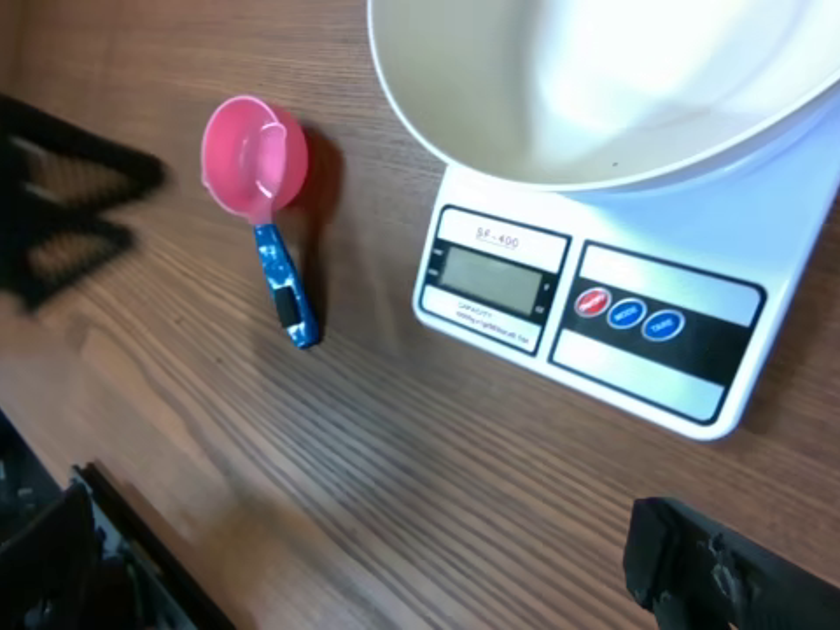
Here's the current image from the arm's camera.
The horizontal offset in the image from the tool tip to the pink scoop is 78 millimeters left.
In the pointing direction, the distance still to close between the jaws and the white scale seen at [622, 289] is 140 millimeters.
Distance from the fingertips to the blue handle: 268 millimeters.
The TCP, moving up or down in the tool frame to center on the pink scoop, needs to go 13 millimeters up.
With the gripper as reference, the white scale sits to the right.
